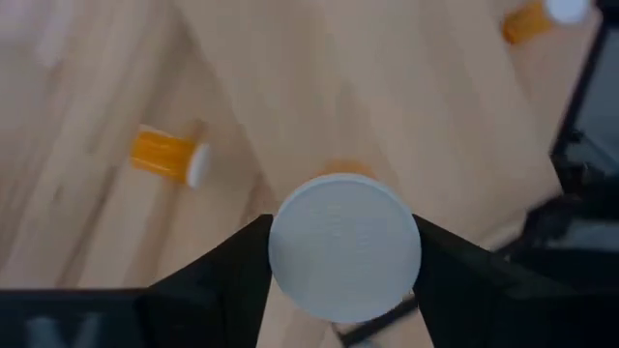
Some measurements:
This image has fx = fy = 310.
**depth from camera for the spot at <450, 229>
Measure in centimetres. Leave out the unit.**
22.5

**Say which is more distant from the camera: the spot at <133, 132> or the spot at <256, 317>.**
spot at <133, 132>

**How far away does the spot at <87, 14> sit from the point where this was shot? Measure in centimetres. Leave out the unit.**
31.7

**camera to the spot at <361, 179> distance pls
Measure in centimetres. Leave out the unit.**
8.6

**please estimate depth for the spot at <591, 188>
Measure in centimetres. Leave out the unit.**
34.8

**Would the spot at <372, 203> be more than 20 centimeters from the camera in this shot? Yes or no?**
No.

